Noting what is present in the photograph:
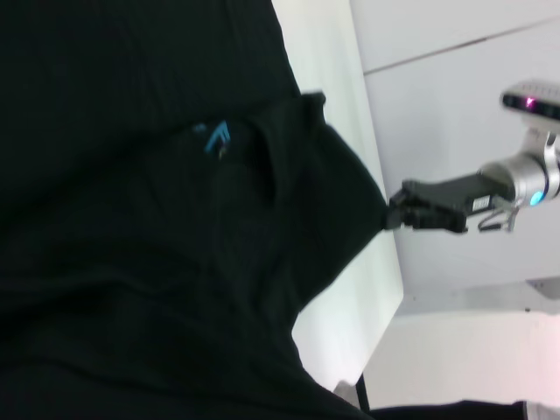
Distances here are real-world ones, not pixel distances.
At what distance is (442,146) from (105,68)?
2.110 ft

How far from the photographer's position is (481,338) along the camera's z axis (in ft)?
3.427

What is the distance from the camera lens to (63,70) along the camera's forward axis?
242 mm

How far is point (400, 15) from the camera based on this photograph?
80.4 cm

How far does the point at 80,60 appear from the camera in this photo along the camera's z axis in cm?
25.3

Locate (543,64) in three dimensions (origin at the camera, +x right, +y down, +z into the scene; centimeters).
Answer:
(37.3, -20.6, 74.5)

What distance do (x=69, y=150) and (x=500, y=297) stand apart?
0.875 meters

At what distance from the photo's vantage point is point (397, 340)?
1107 mm

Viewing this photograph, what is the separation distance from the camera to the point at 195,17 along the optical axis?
1.195 feet

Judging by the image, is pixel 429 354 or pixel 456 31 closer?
pixel 456 31

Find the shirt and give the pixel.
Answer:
[350,187]

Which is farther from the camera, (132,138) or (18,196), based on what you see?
(132,138)

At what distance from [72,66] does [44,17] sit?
0.023 metres

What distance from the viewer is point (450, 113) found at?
80.1cm

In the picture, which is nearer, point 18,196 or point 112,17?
point 18,196

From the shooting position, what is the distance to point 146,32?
0.308 meters

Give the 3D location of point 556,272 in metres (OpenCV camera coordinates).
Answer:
(0.426, 0.091, 0.812)

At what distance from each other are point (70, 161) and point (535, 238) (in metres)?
0.747
